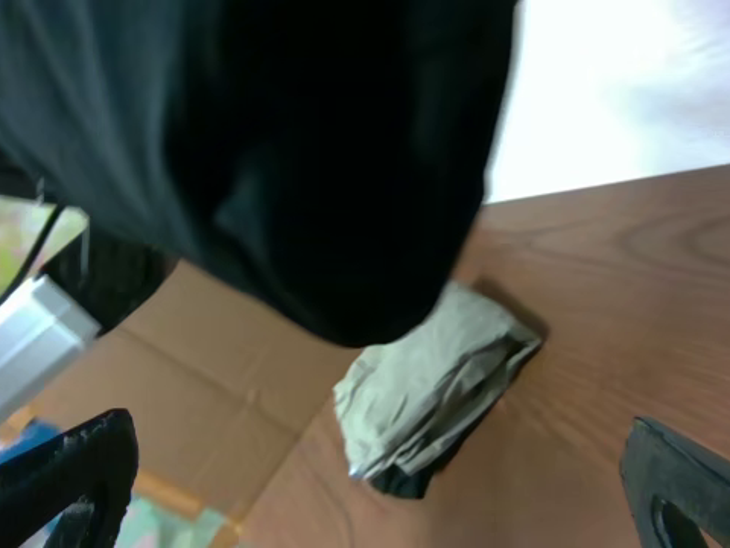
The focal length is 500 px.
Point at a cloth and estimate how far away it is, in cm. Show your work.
Location: (423, 382)
Edge pixels: (346, 459), (499, 306)
Size in pixels = √((499 - 346)² + (459 - 306)²) = 216 px
True size ≈ 26.9 cm
Distance from the camera = focal length × true size / size in pixels = 500 × 26.9 / 216 = 62.3 cm
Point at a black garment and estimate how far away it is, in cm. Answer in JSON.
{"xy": [257, 131], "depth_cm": 9.8}
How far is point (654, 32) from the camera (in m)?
0.462
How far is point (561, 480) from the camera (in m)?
0.443
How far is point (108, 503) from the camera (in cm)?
8.6
